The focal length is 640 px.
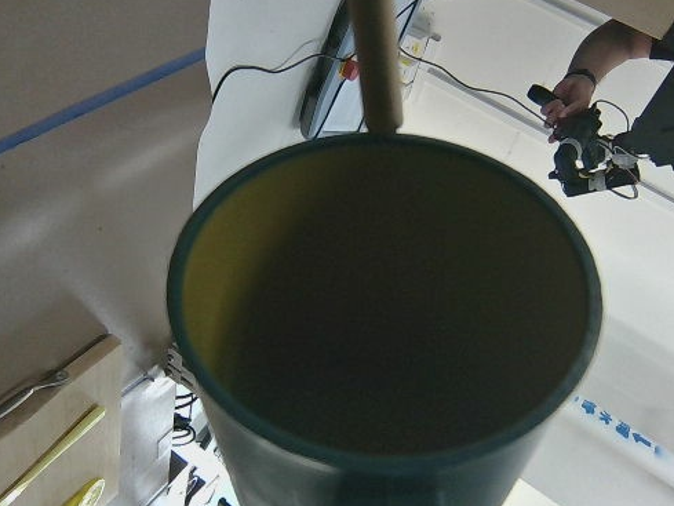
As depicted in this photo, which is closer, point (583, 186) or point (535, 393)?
point (535, 393)

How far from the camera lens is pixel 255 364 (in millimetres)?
157

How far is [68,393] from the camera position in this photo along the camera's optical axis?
1.931 ft

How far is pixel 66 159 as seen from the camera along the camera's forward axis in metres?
0.446

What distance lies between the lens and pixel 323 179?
0.443 feet

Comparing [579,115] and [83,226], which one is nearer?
[83,226]

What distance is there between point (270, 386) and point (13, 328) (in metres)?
0.405

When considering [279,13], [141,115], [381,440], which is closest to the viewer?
[381,440]

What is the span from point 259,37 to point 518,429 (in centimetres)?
75.0

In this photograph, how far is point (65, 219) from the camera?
0.479 metres

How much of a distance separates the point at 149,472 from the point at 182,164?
57.7 cm

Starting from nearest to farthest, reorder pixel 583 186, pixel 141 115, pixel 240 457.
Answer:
pixel 240 457 < pixel 141 115 < pixel 583 186

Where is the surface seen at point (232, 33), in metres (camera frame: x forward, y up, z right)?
(0.723, 0.245, -0.117)

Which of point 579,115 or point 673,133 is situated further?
point 579,115

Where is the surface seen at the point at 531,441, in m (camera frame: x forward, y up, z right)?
(0.100, -0.030, 0.030)

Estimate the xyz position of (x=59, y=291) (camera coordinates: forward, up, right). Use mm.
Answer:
(518, -31, -226)

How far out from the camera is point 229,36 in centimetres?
72.3

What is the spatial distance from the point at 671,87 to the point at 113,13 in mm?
812

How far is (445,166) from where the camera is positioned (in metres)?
0.130

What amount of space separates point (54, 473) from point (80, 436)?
0.188 ft

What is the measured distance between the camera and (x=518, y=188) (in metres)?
0.125

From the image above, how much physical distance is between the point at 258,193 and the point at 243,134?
29.95 inches

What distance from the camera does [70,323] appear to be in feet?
1.826
